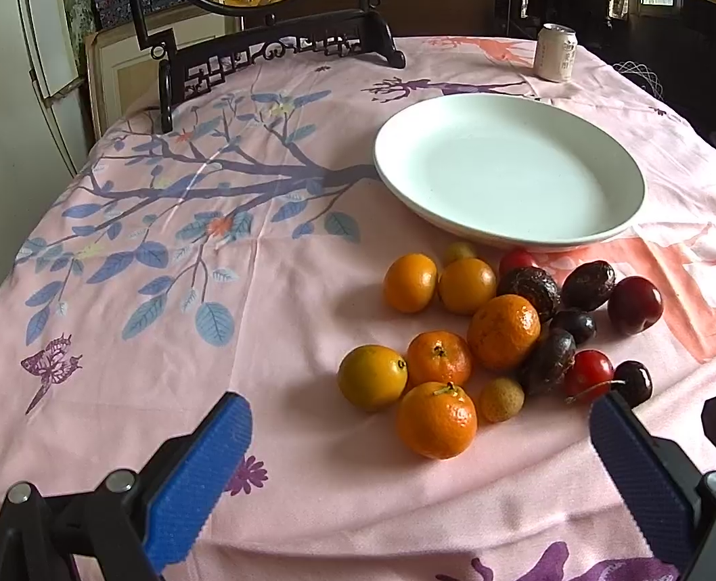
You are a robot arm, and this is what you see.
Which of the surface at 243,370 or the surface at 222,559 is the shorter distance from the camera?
surface at 222,559
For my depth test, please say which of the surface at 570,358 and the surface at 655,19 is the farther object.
surface at 655,19
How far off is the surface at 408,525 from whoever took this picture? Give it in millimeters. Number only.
155
